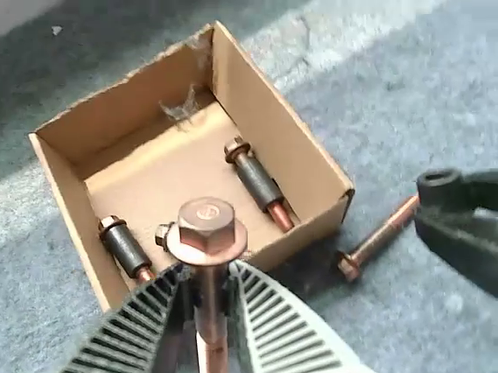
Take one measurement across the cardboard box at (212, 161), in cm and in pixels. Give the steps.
Real size ≈ 15.0 cm
Edges: (74, 243), (295, 113)
Size in pixels = √((295 - 74)² + (243 - 113)²) = 256 px
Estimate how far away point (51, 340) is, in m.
0.262
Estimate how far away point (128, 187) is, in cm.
29.4
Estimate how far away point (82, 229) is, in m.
0.242
